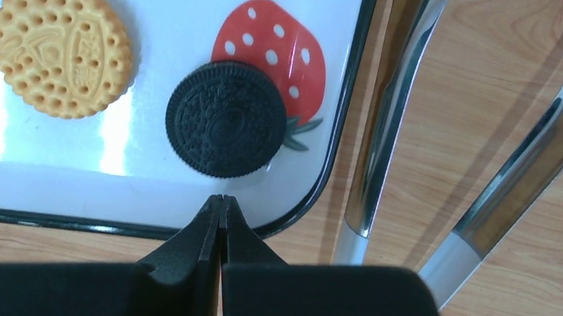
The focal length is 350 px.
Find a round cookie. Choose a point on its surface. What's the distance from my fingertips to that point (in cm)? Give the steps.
Where the fingertips would meet: at (222, 203), depth ≈ 14.9 cm
Round cookie: at (59, 38), depth ≈ 12.6 cm
Forward = object depth − fingertip depth = 12.6 − 14.9 = -2.3 cm
Right of the fingertips ≈ -5.8 cm
Down from the fingertips ≈ -6.3 cm
Straight-line distance = √(forward² + right² + down²) = √((-2.3)² + (-5.8)² + (-6.3)²) = 8.9 cm
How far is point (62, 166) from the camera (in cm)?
15.2
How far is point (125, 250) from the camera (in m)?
0.173
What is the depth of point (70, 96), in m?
0.133
